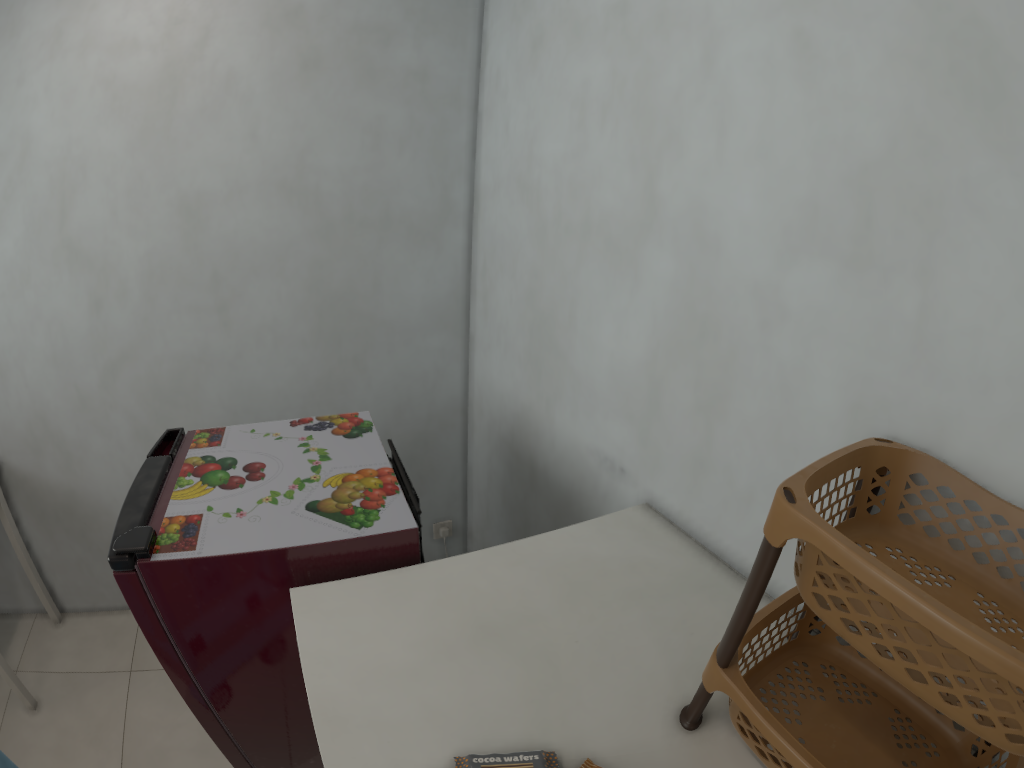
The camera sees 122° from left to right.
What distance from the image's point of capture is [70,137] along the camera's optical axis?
0.894 meters

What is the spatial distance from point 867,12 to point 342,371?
5.465ft

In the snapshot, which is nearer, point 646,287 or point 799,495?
point 799,495

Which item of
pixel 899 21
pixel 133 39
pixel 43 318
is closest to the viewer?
pixel 899 21

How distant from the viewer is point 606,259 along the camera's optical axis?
989mm

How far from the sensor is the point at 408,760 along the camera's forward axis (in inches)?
16.12

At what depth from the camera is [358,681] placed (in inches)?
20.04

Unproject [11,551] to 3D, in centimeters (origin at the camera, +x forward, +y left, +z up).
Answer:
(108.9, 202.8, -67.9)

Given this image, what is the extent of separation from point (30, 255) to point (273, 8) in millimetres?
1113

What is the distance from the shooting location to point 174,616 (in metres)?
0.616

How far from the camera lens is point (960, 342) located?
38.2 cm

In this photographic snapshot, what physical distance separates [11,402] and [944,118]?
7.801 feet

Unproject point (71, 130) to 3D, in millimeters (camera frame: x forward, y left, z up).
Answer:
(888, 1370, 789)

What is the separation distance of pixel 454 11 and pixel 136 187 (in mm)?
1205

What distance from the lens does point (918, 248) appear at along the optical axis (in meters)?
0.416

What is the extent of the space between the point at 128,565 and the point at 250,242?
42.04 inches

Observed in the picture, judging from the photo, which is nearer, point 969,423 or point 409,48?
point 969,423

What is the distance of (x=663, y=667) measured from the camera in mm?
550

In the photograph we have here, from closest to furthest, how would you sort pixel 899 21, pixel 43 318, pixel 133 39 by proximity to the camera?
pixel 899 21, pixel 133 39, pixel 43 318

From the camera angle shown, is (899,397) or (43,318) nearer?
(899,397)

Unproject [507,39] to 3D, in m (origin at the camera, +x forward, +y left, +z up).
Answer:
(1.237, 0.014, 1.081)

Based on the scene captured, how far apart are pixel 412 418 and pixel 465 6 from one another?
153.6cm

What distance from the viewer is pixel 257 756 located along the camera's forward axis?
30.89 inches
